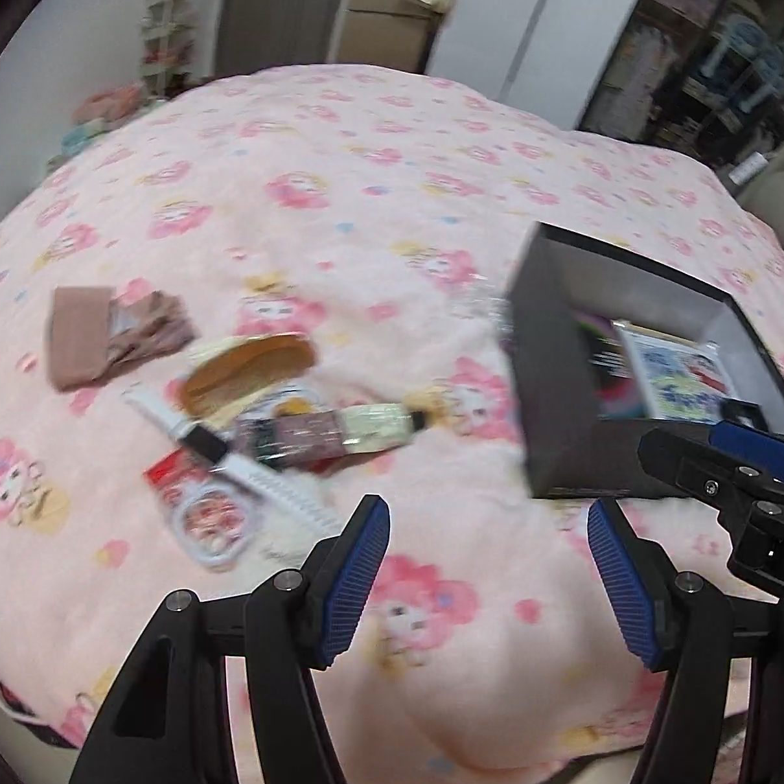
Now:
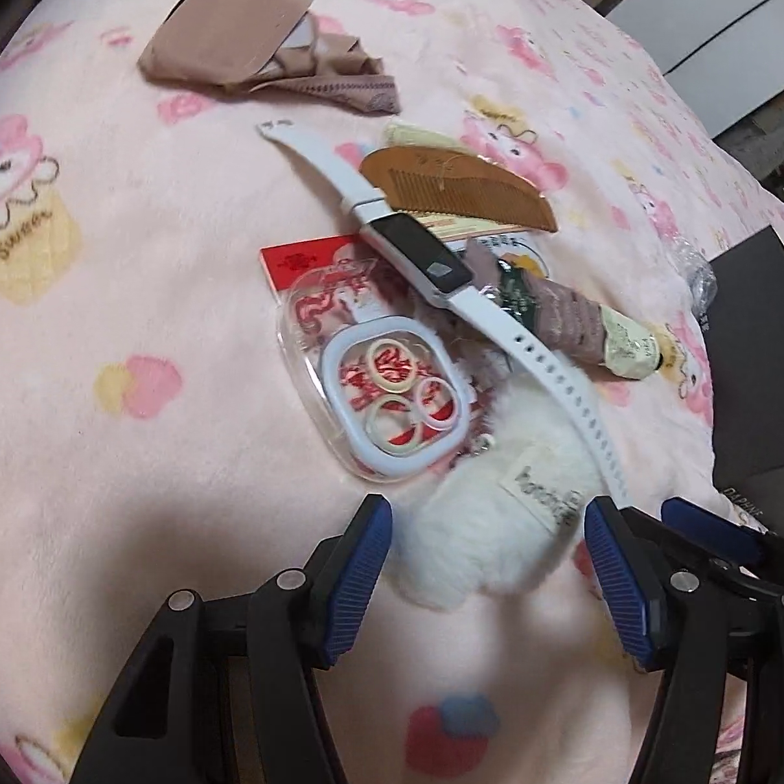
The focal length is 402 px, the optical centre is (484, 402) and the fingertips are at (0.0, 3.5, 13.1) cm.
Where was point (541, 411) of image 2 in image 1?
[271, 512]
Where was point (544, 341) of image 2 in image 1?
[278, 467]
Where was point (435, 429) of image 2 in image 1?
[233, 537]
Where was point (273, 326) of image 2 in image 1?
[158, 510]
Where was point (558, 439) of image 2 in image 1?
[281, 525]
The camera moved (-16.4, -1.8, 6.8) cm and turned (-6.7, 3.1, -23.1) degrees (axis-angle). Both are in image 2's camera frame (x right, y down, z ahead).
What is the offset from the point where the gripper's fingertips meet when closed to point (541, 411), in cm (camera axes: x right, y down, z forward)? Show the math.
Same point in image 1: (271, 512)
Lens distortion: too large to triangulate
Depth ≈ 13.1 cm
Right of the camera = (x - centre x) · depth / focal length = (541 - 484) · 13.1 / 402 = 1.9 cm
Down from the camera = (y - centre y) · depth / focal length = (411 - 402) · 13.1 / 402 = 0.3 cm
Offset = (right, down, depth) - fingertips = (1.9, 0.3, 13.1) - (0.0, 3.5, 13.1) = (1.9, -3.2, 0.0) cm
Is that point where the fingertips would close? no
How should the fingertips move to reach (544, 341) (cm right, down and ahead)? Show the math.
Same point in image 1: (278, 467)
Lens distortion: too large to triangulate
Depth ≈ 16.1 cm
Right of the camera = (x - centre x) · depth / focal length = (544 - 484) · 16.1 / 402 = 2.4 cm
Down from the camera = (y - centre y) · depth / focal length = (341 - 402) · 16.1 / 402 = -2.4 cm
Offset = (right, down, depth) - fingertips = (2.4, -2.4, 16.1) - (0.0, 3.5, 13.1) = (2.4, -5.9, 3.0) cm
Is that point where the fingertips would close? no
